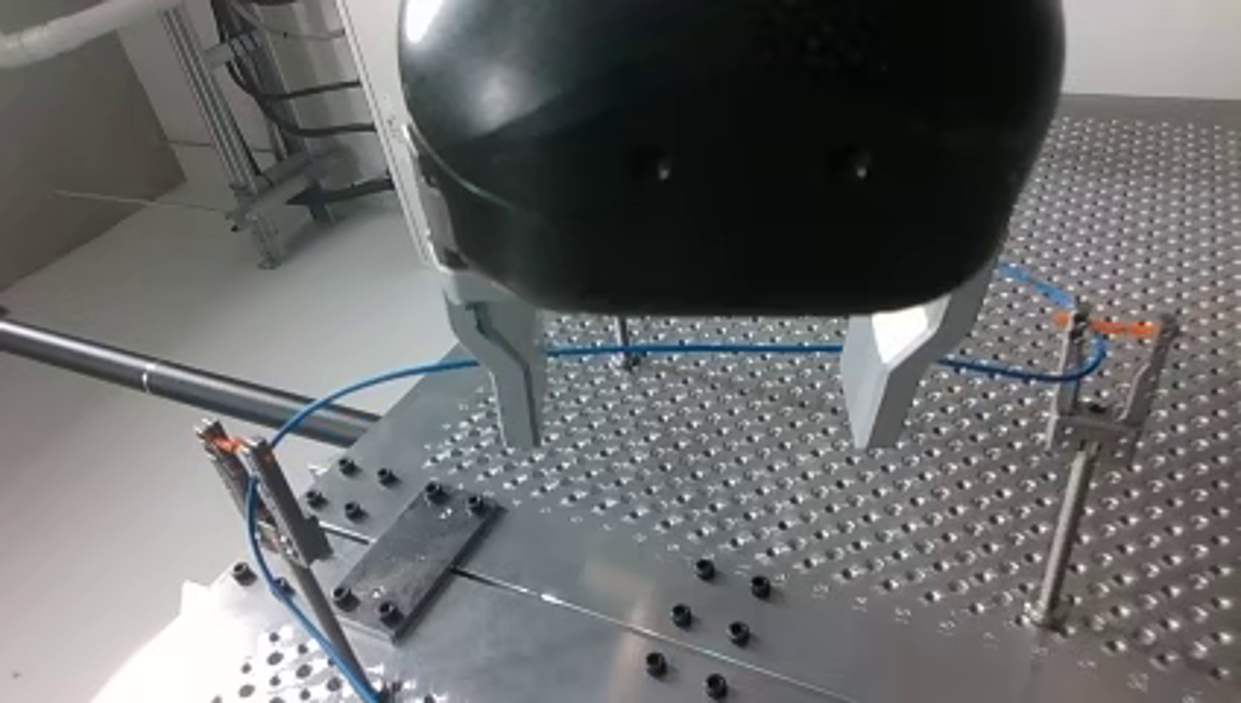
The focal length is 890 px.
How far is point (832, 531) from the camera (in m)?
0.471
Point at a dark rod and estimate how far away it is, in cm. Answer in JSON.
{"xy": [238, 399], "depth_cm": 68.7}
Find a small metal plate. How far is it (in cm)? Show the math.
Position in the image: (399, 575)
Edges: (359, 625), (465, 492)
Size in pixels = √((465 - 359)² + (625 - 492)²) = 170 px
Real size ≈ 9.6 cm
Distance = focal length × real size / size in pixels = 890 × 9.6 / 170 = 50.3 cm
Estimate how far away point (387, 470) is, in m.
0.549
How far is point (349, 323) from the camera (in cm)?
204.8
